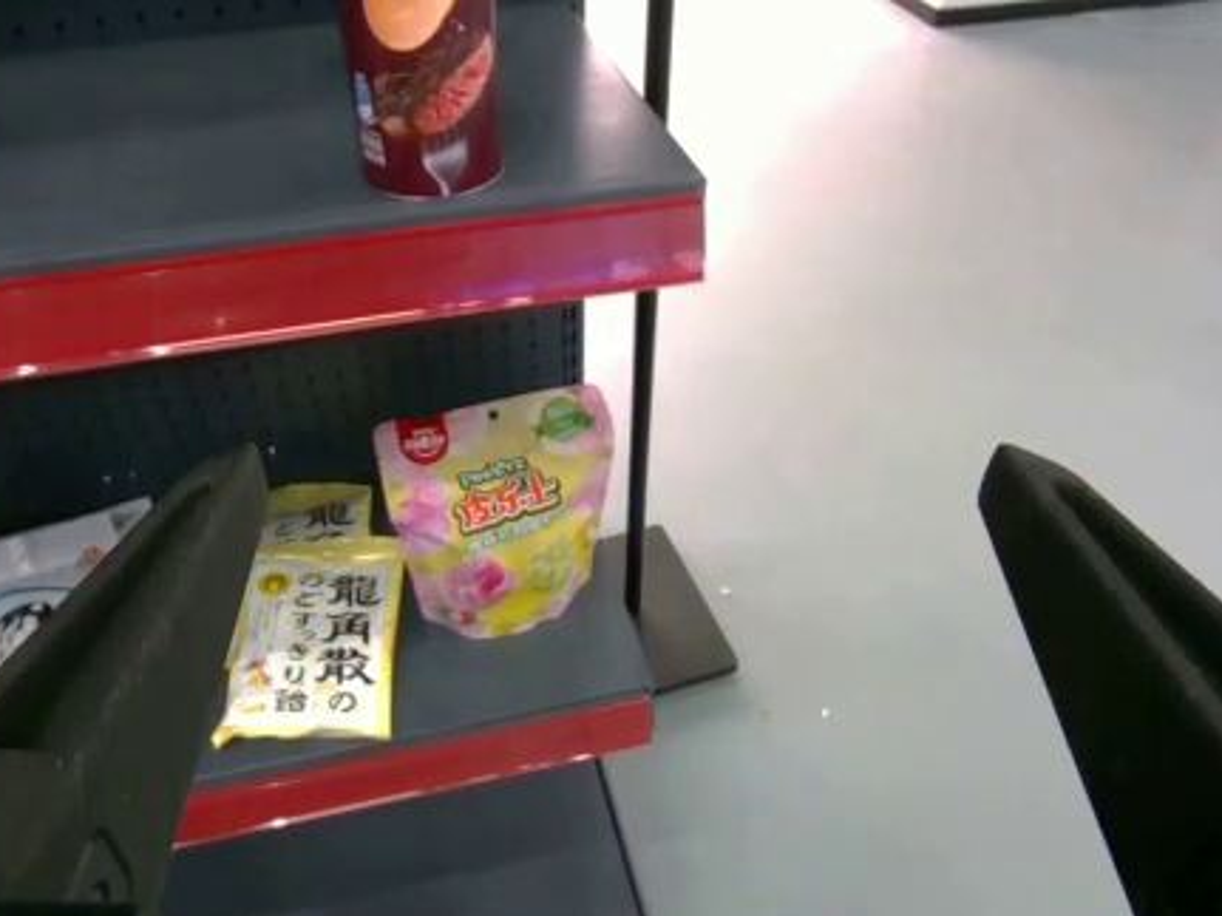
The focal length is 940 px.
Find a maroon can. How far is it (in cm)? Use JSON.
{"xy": [421, 41], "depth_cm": 38.1}
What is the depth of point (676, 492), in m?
1.752
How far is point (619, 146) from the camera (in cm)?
47.0
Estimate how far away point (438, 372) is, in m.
0.866
